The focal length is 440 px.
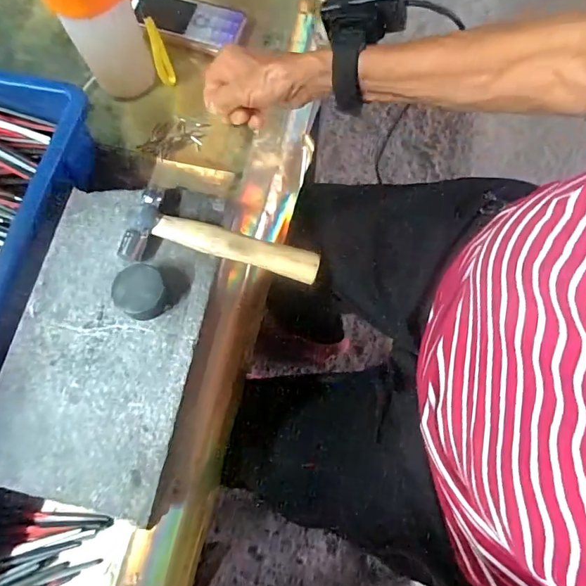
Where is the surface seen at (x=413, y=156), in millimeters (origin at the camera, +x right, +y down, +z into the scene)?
(290, -327, 1057)

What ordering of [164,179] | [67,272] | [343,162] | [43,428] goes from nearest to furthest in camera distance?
[43,428] < [67,272] < [164,179] < [343,162]

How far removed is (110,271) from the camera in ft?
1.14

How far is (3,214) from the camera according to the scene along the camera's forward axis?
36.6 cm

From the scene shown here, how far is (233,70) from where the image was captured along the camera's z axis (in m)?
0.39

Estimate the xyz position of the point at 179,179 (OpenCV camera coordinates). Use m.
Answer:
(-0.111, -0.110, 0.432)

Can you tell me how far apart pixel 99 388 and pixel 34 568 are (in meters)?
0.14

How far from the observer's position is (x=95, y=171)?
1.356 feet

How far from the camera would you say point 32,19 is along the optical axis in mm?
485

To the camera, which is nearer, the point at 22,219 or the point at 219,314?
the point at 22,219

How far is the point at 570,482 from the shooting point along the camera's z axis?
0.706 ft

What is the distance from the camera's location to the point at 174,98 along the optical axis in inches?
18.35

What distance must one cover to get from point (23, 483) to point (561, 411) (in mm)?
334

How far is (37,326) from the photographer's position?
1.097 feet

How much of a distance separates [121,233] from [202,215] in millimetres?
67

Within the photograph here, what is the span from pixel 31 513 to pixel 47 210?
24.1 centimetres

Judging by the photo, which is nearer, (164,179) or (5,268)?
(5,268)

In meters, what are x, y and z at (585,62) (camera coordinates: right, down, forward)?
(0.191, -0.151, 0.287)

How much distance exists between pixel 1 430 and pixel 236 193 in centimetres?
27.5

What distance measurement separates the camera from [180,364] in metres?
0.33

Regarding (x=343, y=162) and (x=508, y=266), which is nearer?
(x=508, y=266)

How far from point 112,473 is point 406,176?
937 mm

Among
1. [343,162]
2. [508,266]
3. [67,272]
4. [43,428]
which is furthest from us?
[343,162]
